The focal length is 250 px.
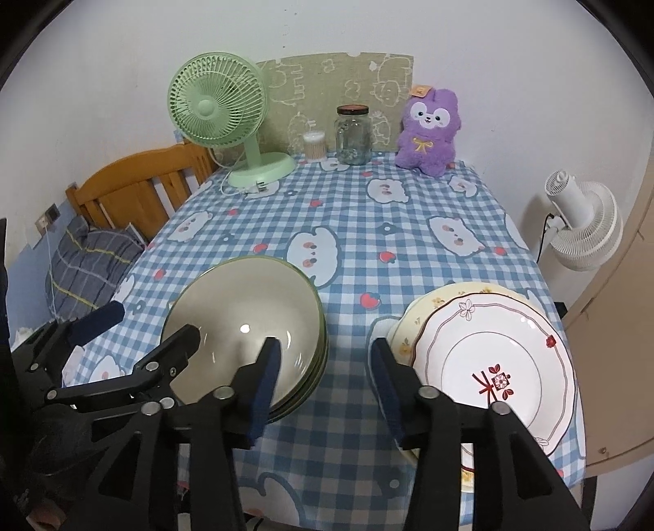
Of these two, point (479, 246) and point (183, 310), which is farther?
point (479, 246)

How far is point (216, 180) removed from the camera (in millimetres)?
569

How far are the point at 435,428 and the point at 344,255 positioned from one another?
0.29m

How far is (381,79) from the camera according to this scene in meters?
0.44

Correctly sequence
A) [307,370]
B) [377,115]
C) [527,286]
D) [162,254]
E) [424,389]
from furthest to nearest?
[377,115], [162,254], [527,286], [307,370], [424,389]

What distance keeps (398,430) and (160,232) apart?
54.6cm

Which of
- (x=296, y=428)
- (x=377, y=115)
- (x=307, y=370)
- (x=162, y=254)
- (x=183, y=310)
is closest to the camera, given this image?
(x=307, y=370)

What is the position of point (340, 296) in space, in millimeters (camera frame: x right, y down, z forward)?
(18, 19, 296)

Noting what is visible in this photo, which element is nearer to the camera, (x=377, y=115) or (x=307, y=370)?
(x=307, y=370)

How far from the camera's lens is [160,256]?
1.251 feet

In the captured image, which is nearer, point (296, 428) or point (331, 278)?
point (296, 428)

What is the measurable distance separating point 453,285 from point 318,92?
1.799 ft

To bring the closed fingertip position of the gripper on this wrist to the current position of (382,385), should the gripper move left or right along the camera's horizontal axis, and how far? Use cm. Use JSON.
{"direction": "right", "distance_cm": 2.2}

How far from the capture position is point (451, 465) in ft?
0.14

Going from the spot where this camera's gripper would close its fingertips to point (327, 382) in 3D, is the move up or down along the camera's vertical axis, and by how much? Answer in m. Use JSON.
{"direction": "down", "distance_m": 0.062}

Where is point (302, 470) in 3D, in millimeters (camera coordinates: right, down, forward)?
(-19, 165, 172)

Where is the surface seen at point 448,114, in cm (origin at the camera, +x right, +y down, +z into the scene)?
(26.8, -36.0, 41.1)

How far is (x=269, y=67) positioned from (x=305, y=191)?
36.3cm

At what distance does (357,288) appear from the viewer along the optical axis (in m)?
0.30

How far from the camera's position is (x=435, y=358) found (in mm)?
193

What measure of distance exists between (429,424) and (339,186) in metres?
0.47

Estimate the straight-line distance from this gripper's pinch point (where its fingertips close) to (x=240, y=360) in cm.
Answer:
9.2

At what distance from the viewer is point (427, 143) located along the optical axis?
452mm

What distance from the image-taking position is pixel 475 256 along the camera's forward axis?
321mm

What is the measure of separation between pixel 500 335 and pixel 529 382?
0.201ft

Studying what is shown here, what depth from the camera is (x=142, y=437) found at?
5.0 centimetres

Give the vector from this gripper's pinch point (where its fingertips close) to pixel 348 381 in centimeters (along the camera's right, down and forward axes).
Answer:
(2.1, 6.0, 9.8)
